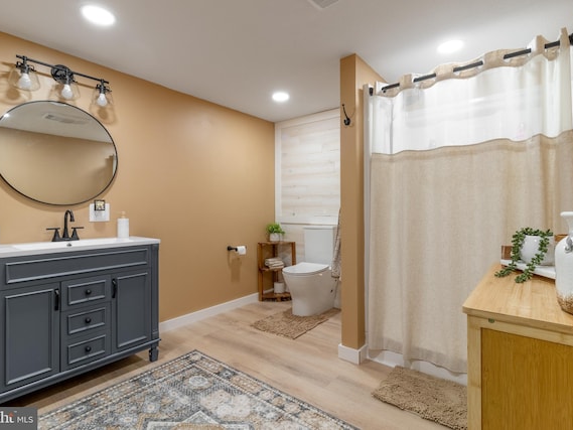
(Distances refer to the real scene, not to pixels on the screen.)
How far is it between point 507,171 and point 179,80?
2736mm

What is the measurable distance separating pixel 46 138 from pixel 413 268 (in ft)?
9.39

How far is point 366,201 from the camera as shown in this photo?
8.10 ft

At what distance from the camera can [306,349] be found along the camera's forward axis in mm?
2619

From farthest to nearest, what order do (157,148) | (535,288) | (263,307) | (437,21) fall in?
(263,307) > (157,148) > (437,21) > (535,288)

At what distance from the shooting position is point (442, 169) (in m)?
2.12

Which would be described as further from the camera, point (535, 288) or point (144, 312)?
point (144, 312)

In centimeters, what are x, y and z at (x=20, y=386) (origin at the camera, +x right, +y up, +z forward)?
(-154, -100, 182)

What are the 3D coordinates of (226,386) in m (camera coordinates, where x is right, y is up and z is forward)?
(-0.40, -1.15, 2.09)

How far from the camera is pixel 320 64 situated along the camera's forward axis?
8.52 feet

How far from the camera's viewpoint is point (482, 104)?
1982 mm

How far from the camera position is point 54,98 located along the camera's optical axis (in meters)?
2.35

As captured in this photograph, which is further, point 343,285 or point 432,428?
point 343,285

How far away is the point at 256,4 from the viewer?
1.85m

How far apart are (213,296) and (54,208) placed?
1781 mm

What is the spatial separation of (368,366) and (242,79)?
2.68 metres

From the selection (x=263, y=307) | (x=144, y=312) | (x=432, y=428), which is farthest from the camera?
(x=263, y=307)

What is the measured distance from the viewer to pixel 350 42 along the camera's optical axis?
7.37 feet

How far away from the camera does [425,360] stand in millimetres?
2193

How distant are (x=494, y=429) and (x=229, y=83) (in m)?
3.03

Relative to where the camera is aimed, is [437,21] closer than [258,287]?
Yes

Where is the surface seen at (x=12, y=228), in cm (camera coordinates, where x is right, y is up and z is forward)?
(-189, -9, 216)

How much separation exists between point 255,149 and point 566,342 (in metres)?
3.66
